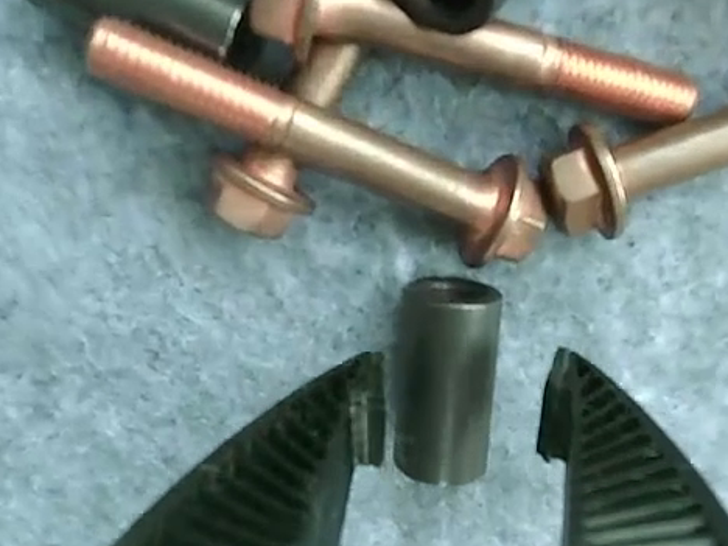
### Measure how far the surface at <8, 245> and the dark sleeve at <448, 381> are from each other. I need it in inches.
3.4 in

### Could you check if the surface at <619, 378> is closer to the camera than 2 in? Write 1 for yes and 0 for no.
0

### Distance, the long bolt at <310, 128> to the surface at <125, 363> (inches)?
2.5 in

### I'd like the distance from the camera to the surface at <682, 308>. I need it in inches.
5.1 in

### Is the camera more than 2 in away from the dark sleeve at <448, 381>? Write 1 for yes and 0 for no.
1

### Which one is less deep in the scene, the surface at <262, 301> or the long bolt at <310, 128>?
the long bolt at <310, 128>

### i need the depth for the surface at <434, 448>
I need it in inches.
4.9 in

